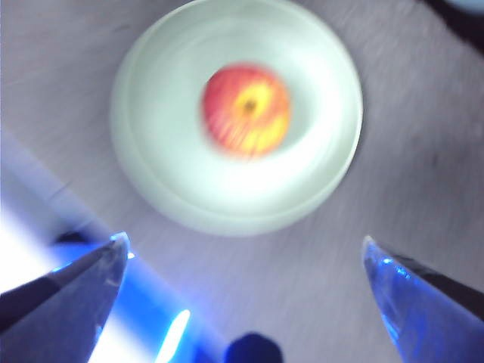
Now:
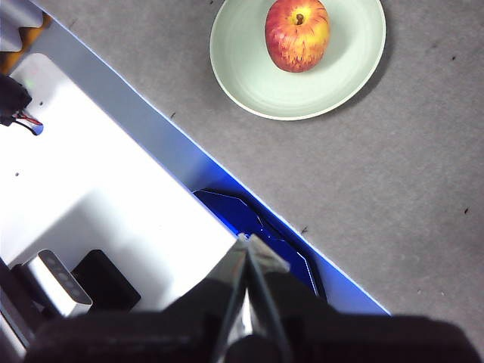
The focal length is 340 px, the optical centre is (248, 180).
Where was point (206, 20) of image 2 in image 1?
[114, 53]
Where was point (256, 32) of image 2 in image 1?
[188, 86]
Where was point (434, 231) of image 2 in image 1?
out of view
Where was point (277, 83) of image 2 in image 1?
[213, 166]
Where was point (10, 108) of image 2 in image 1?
out of view
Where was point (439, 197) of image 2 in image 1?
hidden
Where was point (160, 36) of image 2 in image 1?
[41, 68]
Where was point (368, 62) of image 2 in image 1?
[336, 159]
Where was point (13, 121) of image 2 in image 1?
out of view
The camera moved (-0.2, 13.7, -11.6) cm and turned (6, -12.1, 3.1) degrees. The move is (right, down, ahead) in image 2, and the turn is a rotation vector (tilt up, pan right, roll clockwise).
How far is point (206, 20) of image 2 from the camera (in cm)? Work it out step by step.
In image 1: (114, 53)
Lens distortion: small
With the camera's turn undone = (114, 53) rotated by (-6, 12.1, -3.1) degrees = (189, 103)
Parallax in y = 103 - 20 = 83 px
Pixels from centre = 103 - 180 = -77 px
Depth = (focal length * move down - pixels from centre * move ahead) / parallax = (340 * 13.7 - (-77) * (-11.6)) / 83 = (4658 - 893.2) / 83 = 3764.8 / 83 = 45.4 cm
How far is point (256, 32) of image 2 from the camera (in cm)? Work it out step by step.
In image 1: (188, 86)
Lens distortion: small
With the camera's turn undone = (188, 86) rotated by (-6, 12.1, -3.1) degrees = (257, 126)
Parallax in y = 126 - 32 = 94 px
Pixels from centre = 126 - 180 = -54 px
Depth = (focal length * move down - pixels from centre * move ahead) / parallax = (340 * 13.7 - (-54) * (-11.6)) / 94 = (4658 - 626.4) / 94 = 4031.6 / 94 = 42.9 cm
